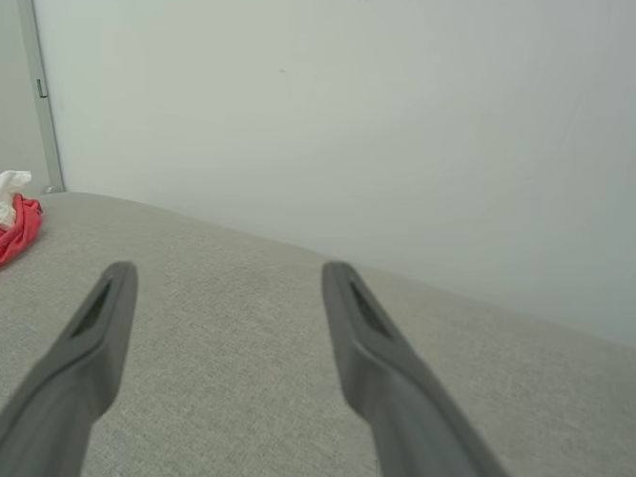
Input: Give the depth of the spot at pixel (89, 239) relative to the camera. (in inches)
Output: 18.3
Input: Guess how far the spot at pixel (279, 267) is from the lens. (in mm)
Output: 458
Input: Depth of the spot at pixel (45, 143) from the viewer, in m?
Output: 0.910
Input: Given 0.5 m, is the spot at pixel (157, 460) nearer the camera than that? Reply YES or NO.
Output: YES
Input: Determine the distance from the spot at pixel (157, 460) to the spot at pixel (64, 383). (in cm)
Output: 19.4
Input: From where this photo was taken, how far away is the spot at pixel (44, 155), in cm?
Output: 91.7
